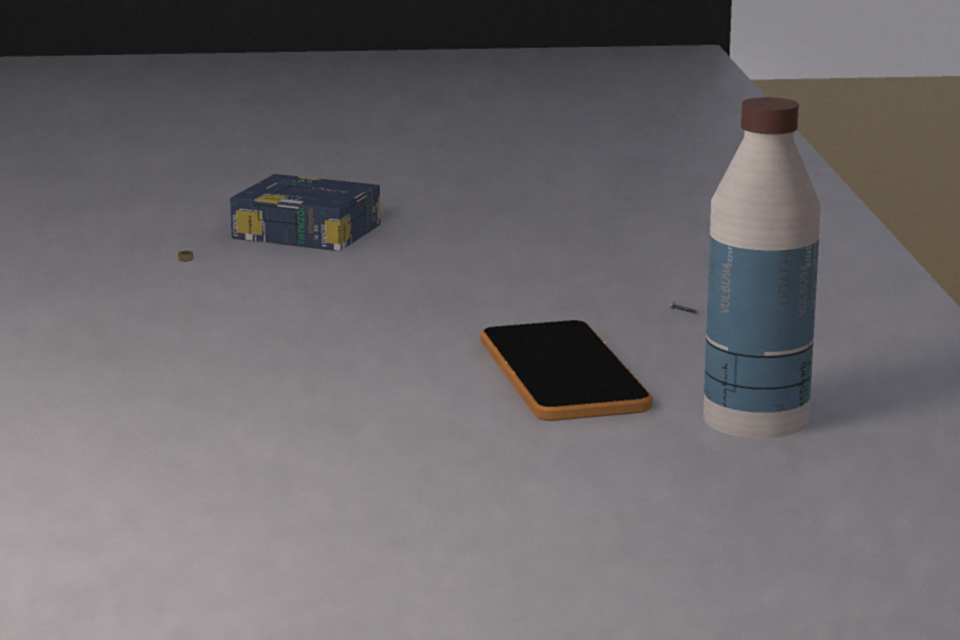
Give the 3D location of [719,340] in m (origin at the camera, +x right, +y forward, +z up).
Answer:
(0.130, 1.135, -0.011)

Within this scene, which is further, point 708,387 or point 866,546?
point 708,387

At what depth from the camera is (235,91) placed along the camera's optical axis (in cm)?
193.6

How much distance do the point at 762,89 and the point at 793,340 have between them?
15.799 feet

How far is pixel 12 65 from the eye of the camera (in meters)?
2.043

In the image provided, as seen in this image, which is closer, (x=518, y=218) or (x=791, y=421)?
(x=791, y=421)

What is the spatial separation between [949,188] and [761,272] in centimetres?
389.8

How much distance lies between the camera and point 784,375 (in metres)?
1.131

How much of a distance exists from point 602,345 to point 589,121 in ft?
1.965

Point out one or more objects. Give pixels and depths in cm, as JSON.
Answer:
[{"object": "phone", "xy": [565, 370], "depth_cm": 121.7}, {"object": "box", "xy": [305, 212], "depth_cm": 146.5}]

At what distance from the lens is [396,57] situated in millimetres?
2078

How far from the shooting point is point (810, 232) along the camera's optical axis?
3.650 ft

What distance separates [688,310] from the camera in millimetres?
1337

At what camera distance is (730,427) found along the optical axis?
1.144 metres

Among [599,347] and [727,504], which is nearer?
[727,504]

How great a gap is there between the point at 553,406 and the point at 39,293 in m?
0.399

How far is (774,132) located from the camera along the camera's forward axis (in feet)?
3.607

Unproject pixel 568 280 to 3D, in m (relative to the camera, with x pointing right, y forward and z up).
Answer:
(0.059, 1.403, 0.026)
